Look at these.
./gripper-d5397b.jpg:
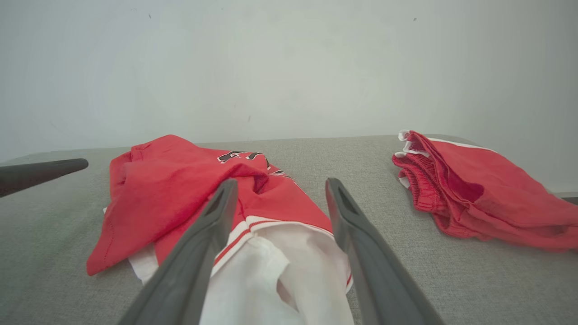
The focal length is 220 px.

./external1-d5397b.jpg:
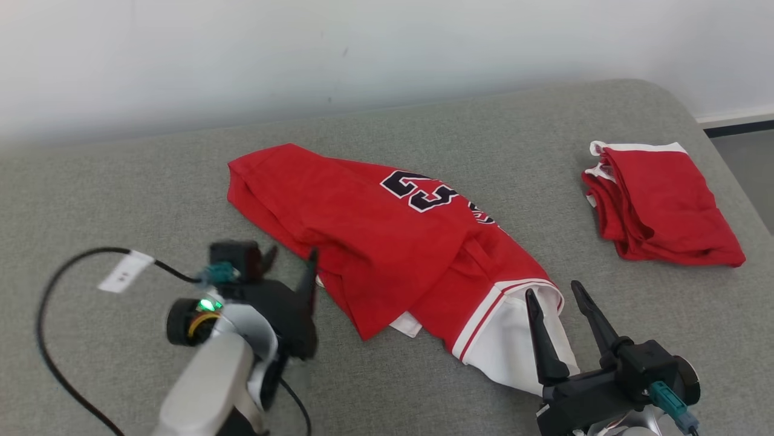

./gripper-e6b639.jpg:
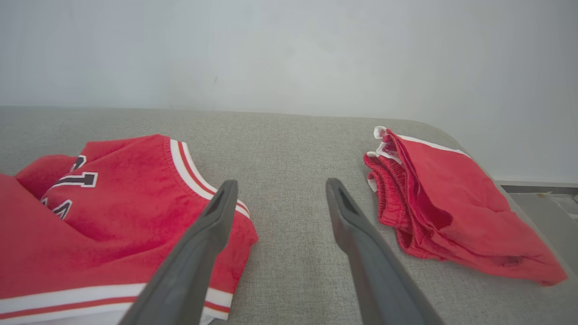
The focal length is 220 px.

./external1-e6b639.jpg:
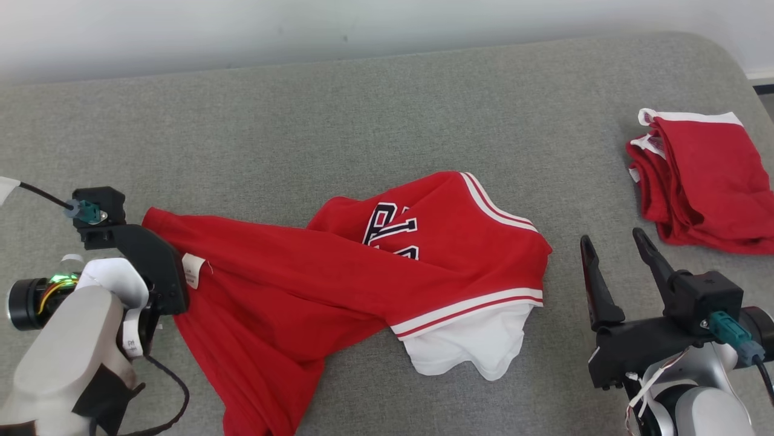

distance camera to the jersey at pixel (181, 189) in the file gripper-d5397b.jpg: 19.9 centimeters
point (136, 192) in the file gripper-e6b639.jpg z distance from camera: 17.7 centimeters
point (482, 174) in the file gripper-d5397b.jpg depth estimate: 23.0 centimeters
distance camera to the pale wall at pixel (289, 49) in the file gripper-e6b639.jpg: 45.4 centimeters
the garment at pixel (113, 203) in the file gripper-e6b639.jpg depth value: 16.7 centimeters
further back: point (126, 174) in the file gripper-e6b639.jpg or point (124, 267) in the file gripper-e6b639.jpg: Point (126, 174) in the file gripper-e6b639.jpg
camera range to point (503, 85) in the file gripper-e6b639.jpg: 49.8 centimeters
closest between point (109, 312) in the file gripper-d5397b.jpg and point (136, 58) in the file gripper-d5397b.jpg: Point (109, 312) in the file gripper-d5397b.jpg
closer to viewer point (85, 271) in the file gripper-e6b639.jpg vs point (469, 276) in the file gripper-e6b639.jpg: Point (85, 271) in the file gripper-e6b639.jpg
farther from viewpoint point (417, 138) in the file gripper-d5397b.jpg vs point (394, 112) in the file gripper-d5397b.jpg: Point (394, 112) in the file gripper-d5397b.jpg
